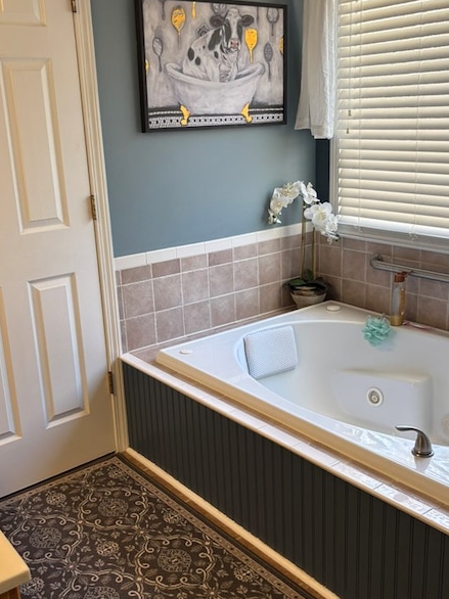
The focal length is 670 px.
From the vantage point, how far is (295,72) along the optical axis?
3.25m

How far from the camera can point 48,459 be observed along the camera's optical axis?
2.83m

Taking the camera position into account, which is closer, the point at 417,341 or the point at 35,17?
the point at 35,17

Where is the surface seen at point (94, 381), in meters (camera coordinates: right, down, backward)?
(-0.57, 0.36, -2.91)

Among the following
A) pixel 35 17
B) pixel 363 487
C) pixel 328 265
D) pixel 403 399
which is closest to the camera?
pixel 363 487

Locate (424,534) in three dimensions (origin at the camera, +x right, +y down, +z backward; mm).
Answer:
(524, 615, -1764)

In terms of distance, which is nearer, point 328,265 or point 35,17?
point 35,17

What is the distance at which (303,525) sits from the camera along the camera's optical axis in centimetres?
216

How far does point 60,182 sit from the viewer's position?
8.60 ft

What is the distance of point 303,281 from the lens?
3453mm

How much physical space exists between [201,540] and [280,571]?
0.33m

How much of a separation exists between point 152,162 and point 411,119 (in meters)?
1.13

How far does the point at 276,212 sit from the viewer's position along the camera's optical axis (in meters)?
3.26

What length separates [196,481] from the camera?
2652mm

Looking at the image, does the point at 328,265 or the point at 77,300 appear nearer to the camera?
the point at 77,300

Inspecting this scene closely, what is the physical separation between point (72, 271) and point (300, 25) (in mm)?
1627

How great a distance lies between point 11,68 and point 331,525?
1.92 meters

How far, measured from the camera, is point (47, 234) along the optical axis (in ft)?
8.61

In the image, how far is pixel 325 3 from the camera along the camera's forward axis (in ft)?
9.94

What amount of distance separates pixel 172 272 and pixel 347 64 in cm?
127

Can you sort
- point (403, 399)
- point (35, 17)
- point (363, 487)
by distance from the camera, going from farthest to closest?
1. point (403, 399)
2. point (35, 17)
3. point (363, 487)

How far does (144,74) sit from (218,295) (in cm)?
106

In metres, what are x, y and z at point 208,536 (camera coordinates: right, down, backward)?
(-0.06, 0.86, -2.44)
